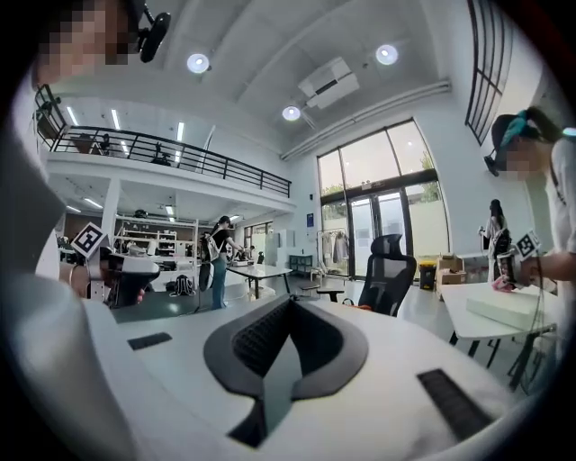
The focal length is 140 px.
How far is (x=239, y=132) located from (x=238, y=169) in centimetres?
148.3

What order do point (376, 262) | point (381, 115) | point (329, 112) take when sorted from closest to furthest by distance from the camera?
point (376, 262) < point (381, 115) < point (329, 112)

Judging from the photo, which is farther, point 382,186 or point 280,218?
point 280,218

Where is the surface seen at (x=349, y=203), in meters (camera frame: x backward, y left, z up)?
(-3.963, -1.911, 0.761)

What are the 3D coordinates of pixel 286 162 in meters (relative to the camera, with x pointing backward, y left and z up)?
(-5.708, 0.076, 2.912)

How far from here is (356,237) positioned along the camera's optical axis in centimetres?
372.6

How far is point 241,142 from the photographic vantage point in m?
4.294

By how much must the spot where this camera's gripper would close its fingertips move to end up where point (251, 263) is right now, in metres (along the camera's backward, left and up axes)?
(-2.305, 0.675, -0.614)

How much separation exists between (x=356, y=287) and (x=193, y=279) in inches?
165.59

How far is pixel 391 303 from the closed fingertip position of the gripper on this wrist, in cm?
99.3

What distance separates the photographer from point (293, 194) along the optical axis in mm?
5442

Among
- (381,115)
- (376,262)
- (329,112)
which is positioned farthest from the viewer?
(329,112)

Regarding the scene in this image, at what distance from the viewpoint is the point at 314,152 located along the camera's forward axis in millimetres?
4797

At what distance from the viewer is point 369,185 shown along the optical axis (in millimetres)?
3486

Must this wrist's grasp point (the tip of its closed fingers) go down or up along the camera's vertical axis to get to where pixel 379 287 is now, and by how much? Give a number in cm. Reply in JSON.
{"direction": "down", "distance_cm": 40.6}

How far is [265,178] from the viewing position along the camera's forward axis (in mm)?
4833

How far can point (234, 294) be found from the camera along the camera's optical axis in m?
2.720

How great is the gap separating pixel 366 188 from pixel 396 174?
3.060 ft

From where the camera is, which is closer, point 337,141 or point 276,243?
point 337,141

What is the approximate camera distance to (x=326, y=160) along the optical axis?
4.770 metres

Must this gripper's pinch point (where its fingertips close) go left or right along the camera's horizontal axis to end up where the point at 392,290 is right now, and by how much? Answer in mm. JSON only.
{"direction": "right", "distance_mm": 706}

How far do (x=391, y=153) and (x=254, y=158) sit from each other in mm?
4495

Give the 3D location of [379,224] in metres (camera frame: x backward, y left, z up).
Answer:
(-3.289, -2.490, 0.076)

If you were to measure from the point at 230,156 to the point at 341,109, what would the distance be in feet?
13.738

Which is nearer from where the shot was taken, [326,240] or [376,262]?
[376,262]

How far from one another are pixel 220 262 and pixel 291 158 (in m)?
5.348

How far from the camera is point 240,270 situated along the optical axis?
1.872 metres
